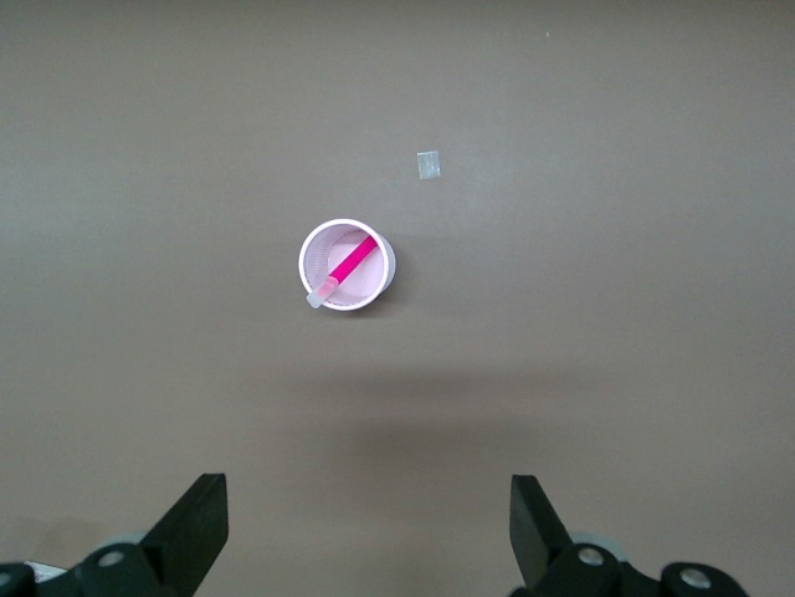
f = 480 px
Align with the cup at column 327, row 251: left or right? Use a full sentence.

Compared with the jaws, the cup at column 327, row 251 is off to the left.

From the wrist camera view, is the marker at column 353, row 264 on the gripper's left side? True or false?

true

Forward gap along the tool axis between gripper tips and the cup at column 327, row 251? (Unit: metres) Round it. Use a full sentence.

Looking down the gripper's axis, the fingertips are behind the cup at column 327, row 251 by 0.37 metres.

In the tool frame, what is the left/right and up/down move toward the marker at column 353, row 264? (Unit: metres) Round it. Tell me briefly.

Move 0.04 metres to the left and 0.07 metres up.

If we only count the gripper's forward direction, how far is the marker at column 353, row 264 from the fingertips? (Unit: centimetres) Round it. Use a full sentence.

Only counting the approach direction, the marker at column 353, row 264 is forward of the fingertip plane by 36 centimetres.

